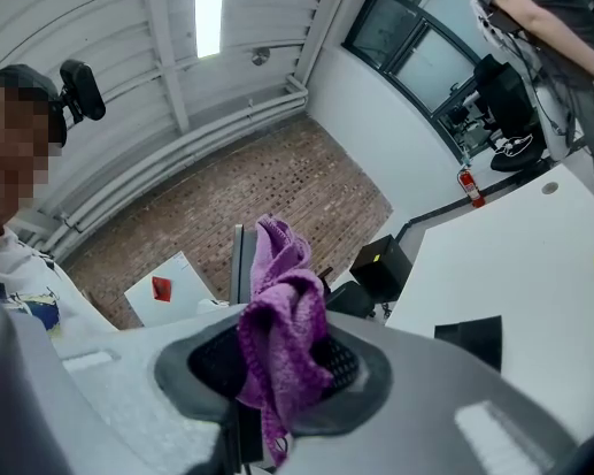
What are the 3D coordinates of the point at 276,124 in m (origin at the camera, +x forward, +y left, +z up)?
(2.229, 0.276, 1.648)

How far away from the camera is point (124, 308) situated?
1.202 m

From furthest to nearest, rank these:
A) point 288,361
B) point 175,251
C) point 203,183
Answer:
point 203,183, point 175,251, point 288,361

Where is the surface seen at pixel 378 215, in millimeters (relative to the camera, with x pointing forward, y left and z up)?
(2399, -1175, 299)

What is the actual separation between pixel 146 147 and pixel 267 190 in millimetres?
1501

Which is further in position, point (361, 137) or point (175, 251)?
point (361, 137)

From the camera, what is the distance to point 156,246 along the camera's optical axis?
143.4 cm

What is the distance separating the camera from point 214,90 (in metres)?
1.414

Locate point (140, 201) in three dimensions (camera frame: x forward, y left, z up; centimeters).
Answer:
(144.3, 170.7, 36.6)

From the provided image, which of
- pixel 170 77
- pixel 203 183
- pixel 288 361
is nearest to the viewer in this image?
pixel 288 361

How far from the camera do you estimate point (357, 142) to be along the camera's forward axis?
7.254ft

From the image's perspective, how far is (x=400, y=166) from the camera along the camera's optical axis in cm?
200.7

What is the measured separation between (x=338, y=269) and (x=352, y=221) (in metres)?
0.660

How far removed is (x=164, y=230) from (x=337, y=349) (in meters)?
1.974

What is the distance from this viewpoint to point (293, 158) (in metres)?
2.171

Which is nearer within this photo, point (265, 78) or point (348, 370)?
point (348, 370)

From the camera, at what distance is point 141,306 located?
32.80 inches

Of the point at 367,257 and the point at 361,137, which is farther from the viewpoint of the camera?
the point at 361,137

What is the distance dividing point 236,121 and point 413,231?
8.937 ft

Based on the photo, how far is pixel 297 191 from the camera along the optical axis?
6.804ft

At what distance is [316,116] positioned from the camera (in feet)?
7.792

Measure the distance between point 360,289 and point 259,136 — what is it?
217.8cm

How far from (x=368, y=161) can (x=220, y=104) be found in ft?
7.029
